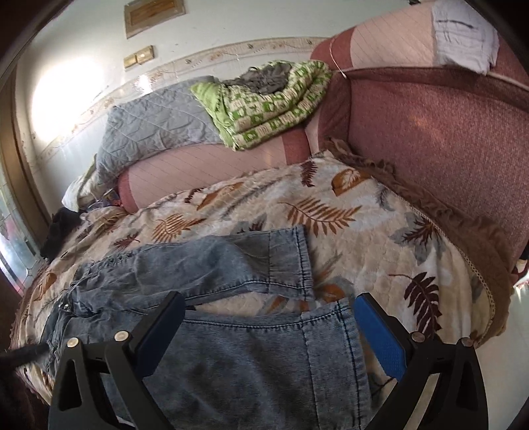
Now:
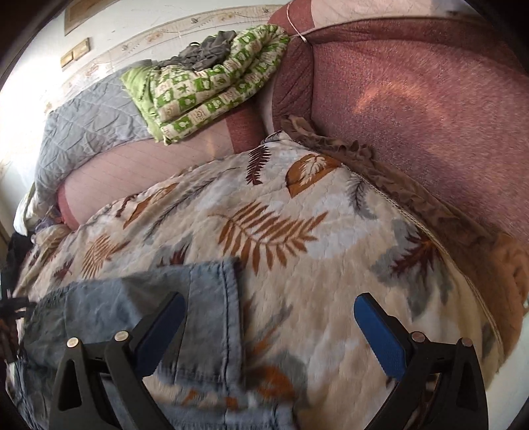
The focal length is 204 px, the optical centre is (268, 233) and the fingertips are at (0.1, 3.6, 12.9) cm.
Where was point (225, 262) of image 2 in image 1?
[297, 227]
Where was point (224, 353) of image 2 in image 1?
[301, 275]
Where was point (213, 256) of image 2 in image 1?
[284, 227]
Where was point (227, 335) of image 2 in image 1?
[302, 267]
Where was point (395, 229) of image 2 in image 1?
[407, 217]
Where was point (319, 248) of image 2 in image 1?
[357, 225]
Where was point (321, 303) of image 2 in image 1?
[359, 252]
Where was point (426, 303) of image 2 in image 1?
[426, 256]
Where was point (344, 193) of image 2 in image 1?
[373, 195]
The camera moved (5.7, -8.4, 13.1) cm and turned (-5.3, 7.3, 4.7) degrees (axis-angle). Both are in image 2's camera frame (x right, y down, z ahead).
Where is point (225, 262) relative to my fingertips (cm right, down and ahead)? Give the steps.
Same point in image 1: (297, 227)
Lens distortion: small
With the camera's turn undone = (297, 227) rotated by (5.3, -7.3, -4.7) degrees = (270, 207)
Parallax in y = 207 - 262 = -55 px
Pixels from centre = 207 - 233 = -26 px
Depth = (focal length · move down - pixels from centre · move ahead) / parallax = (204 · (-8.4) - (-26) · 13.1) / (-55) = (-1713.6 - (-340.6)) / (-55) = -1373 / (-55) = 25.0 cm
Right of the camera ≈ -5.4 cm
Down from the camera ≈ 3.6 cm
Offset = (right, down, depth) - fingertips = (-5.4, 3.6, 25.0) - (0.1, 3.6, 12.9) = (-5.5, 0.0, 12.1) cm
Between the fingers? no
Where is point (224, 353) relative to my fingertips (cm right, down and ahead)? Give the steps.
Same point in image 1: (301, 275)
Lens distortion: too large to triangulate
Depth by eye ≈ 16.9 cm
Right of the camera ≈ -4.2 cm
Down from the camera ≈ 11.5 cm
Offset = (right, down, depth) - fingertips = (-4.2, 11.5, 16.9) - (0.1, 3.6, 12.9) = (-4.3, 7.9, 4.0) cm
Between the fingers? no
